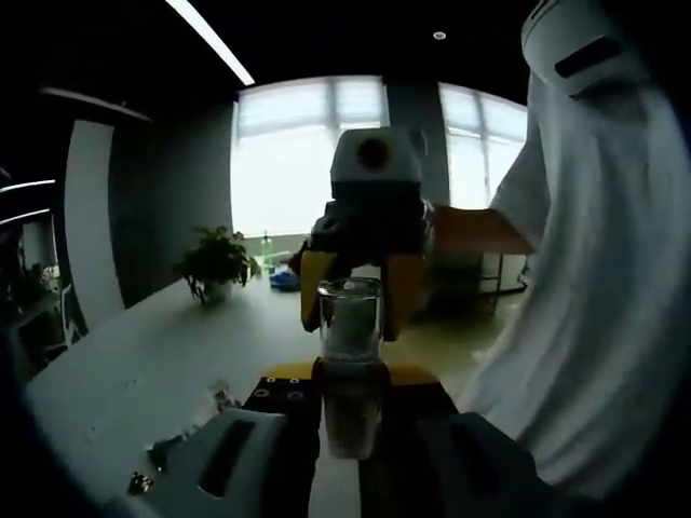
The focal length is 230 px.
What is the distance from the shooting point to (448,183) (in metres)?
2.32

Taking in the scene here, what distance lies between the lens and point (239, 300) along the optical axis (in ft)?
3.15

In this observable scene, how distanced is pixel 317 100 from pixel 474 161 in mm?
1983

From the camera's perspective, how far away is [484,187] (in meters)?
2.39

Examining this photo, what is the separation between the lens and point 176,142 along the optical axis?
200.6 centimetres

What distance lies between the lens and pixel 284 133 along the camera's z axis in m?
2.20

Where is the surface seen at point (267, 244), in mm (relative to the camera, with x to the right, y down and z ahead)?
(-606, -104, 1592)

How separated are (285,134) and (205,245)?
1885mm

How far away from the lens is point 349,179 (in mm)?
183

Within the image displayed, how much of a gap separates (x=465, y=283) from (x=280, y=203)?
2.33 meters

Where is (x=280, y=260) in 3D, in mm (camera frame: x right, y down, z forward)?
(-509, 14, 1609)

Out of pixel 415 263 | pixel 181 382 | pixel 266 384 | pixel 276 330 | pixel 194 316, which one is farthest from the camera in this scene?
pixel 194 316

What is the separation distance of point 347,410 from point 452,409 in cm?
6.1

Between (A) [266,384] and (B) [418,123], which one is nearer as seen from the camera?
(A) [266,384]

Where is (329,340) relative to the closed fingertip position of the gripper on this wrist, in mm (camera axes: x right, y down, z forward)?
(-7, -14, -27)

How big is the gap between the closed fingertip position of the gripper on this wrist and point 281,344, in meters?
0.58

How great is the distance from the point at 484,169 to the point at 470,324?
6.087ft

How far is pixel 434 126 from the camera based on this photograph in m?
2.17

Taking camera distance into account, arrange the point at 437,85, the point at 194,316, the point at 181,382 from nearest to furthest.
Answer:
the point at 181,382 < the point at 194,316 < the point at 437,85

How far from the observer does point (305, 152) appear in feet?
7.43

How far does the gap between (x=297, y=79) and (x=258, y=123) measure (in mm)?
703

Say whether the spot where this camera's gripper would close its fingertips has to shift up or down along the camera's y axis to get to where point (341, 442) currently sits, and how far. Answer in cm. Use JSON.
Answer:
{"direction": "down", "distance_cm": 6.0}

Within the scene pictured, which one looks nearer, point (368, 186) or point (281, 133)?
point (368, 186)

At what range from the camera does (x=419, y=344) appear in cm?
178.0

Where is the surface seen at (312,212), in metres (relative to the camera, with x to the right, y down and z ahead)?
(-0.407, -0.504, 2.416)

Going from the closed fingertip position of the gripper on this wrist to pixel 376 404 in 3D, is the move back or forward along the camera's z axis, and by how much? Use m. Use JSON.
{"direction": "back", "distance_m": 0.024}
